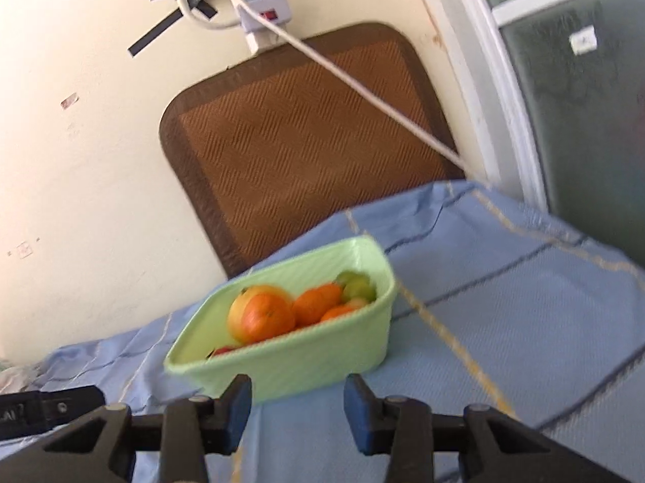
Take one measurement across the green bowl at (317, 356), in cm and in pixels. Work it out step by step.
Actual size: about 15.8 cm
Opposite edges: (169, 372), (396, 290)
Size in the image = sqrt((396 - 169)^2 + (372 - 290)^2) = 241 px
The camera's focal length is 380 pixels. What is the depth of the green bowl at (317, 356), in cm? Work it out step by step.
Distance from the camera = focal length * actual size / size in the image = 380 * 15.8 / 241 = 24.9 cm
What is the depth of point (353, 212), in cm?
51.3
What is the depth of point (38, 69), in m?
0.423
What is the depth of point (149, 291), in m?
0.570
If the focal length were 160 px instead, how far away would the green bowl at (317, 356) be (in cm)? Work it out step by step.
Distance from the camera = focal length * actual size / size in the image = 160 * 15.8 / 241 = 10.5 cm
